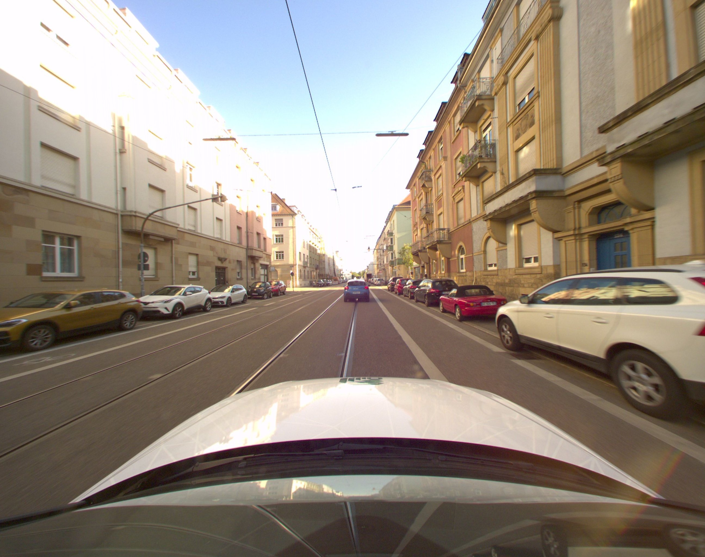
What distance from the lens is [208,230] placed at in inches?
866

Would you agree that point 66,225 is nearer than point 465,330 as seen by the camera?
No

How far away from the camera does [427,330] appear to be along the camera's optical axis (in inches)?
310

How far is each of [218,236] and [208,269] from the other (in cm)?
370

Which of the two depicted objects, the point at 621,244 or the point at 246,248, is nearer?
the point at 621,244

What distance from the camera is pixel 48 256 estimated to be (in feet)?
36.7

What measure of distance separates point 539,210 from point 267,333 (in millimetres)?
10121

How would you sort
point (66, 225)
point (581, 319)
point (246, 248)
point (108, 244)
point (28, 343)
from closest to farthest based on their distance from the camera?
1. point (581, 319)
2. point (28, 343)
3. point (66, 225)
4. point (108, 244)
5. point (246, 248)

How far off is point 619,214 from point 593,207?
1.06m

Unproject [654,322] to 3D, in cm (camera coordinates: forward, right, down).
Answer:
(289, 326, 50)

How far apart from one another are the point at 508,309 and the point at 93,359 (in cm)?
899

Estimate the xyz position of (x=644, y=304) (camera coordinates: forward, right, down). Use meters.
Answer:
(3.08, 3.35, 0.32)

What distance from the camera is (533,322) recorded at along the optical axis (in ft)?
16.0

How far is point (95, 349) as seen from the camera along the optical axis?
672 cm

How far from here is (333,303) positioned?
1691 cm

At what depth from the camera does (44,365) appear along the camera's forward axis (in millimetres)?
5322

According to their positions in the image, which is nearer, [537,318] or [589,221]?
[537,318]

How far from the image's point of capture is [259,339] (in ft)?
22.3

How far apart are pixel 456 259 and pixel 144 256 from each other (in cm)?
1972

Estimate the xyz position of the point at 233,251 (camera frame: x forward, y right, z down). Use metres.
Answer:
(26.29, -12.33, -2.50)

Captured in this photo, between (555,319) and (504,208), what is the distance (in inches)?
332

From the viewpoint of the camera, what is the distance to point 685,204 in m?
5.78

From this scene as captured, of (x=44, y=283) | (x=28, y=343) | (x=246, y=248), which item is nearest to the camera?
(x=28, y=343)
